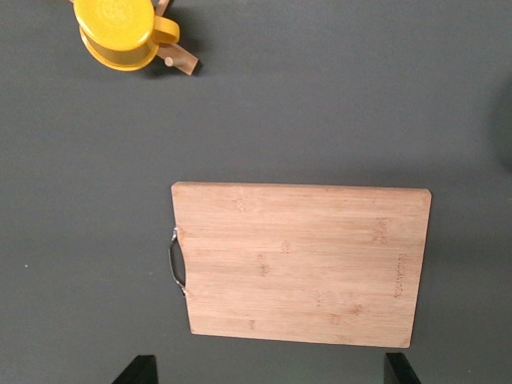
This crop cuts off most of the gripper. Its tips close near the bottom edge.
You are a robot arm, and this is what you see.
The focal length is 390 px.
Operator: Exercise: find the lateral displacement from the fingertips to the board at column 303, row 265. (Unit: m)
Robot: Maybe 0.019 meters right.
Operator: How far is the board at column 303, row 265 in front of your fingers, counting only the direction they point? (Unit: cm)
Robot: Estimated 36.6 centimeters.
